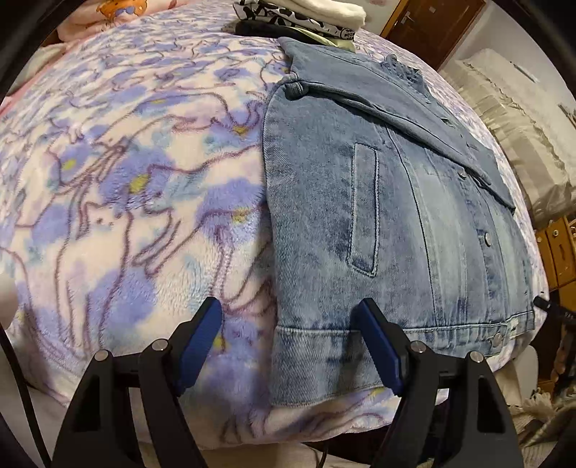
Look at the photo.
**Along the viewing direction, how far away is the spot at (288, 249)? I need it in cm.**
10.9 centimetres.

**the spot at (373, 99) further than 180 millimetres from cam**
Yes.

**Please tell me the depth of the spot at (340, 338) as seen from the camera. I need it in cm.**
10.2 centimetres.

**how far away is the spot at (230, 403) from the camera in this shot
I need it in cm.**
9.4 centimetres.

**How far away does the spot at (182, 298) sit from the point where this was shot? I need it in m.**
0.102 metres.

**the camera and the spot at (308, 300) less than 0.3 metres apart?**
Yes.

